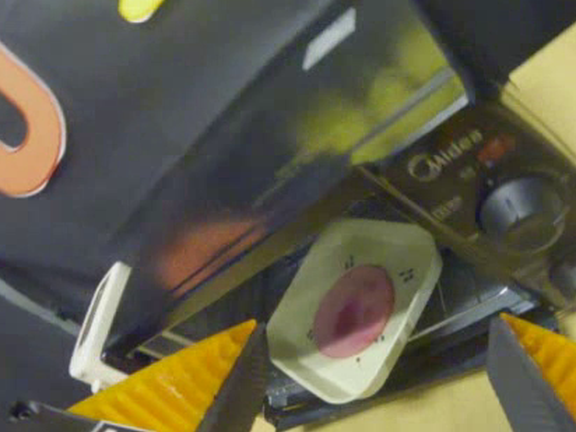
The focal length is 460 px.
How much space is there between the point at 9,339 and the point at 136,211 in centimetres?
36.5

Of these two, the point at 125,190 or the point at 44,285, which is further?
the point at 44,285

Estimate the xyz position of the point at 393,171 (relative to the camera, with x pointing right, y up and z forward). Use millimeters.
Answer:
(36, 17, 154)

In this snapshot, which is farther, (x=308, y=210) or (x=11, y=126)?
(x=11, y=126)

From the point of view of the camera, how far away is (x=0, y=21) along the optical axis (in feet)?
1.569

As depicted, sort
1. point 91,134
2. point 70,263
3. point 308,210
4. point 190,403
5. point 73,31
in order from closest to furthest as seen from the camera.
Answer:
1. point 190,403
2. point 308,210
3. point 73,31
4. point 91,134
5. point 70,263

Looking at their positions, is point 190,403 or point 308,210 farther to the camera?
point 308,210

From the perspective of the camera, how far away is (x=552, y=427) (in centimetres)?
8.3

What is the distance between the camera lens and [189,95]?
0.518 meters

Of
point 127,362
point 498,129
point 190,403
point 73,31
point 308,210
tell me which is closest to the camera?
point 190,403

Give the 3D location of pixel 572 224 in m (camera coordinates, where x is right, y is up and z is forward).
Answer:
(0.120, -0.007, 0.171)

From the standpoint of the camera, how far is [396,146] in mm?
150

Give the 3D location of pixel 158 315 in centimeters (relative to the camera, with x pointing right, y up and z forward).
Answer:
(-7.5, -6.5, 25.3)

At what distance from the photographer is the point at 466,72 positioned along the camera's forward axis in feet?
0.465

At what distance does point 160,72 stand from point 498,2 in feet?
1.273

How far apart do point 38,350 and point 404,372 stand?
2.046ft

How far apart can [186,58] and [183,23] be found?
0.151 ft

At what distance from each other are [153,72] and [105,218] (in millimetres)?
253

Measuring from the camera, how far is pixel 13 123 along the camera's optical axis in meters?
0.564

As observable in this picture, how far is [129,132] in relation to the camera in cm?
55.7

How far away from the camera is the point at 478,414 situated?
0.259 m

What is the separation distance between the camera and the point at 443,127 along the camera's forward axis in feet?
0.459

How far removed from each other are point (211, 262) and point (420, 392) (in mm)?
196
